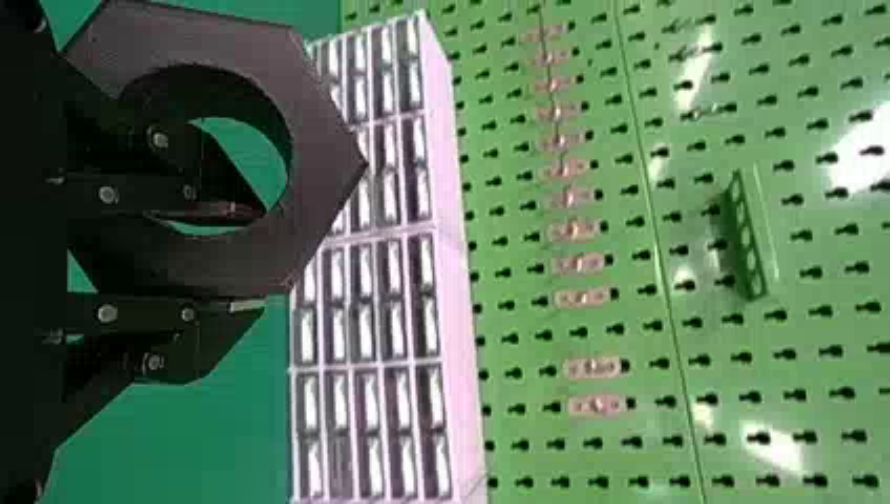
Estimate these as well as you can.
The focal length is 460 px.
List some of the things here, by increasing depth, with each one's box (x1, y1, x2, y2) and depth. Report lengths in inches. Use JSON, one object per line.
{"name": "green metal bracket", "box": [726, 168, 779, 300], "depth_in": 21.2}
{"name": "white storage rack", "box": [290, 13, 487, 504], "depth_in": 21.8}

